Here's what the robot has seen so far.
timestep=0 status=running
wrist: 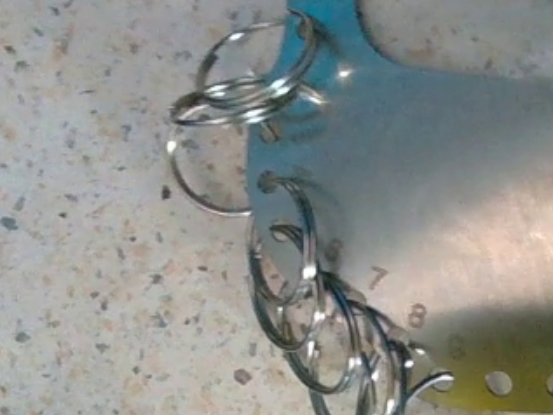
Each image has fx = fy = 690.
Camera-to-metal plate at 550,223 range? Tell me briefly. Roughly 10.6 centimetres.
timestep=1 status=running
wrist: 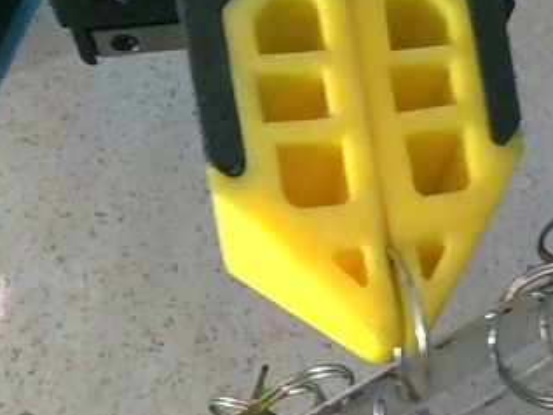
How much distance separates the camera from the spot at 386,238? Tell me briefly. 10.4 centimetres.
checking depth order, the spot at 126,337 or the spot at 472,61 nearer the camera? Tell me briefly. It's the spot at 472,61.
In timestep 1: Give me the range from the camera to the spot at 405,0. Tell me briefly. Close to 10.9 centimetres.
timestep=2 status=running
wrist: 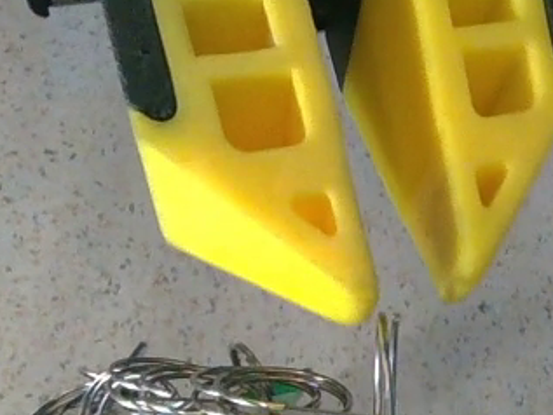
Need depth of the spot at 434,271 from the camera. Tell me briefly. Approximately 10.4 centimetres.
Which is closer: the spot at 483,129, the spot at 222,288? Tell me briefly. The spot at 483,129 is nearer the lens.
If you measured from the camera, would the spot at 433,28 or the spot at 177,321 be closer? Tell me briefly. The spot at 433,28 is nearer the lens.
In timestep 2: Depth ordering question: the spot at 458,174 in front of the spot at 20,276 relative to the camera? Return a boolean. True
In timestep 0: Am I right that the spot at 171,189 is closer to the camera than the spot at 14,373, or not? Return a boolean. True
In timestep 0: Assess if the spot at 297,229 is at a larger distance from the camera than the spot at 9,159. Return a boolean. False
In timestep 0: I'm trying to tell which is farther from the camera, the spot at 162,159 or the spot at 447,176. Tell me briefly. Farther: the spot at 162,159
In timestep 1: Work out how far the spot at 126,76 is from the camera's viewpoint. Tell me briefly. About 40.2 centimetres from the camera.
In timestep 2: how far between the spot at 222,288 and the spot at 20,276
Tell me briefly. I get 8.4 centimetres.
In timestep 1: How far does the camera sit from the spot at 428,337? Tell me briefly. Estimated at 10.2 centimetres.
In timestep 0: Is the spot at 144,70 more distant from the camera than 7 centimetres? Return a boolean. True
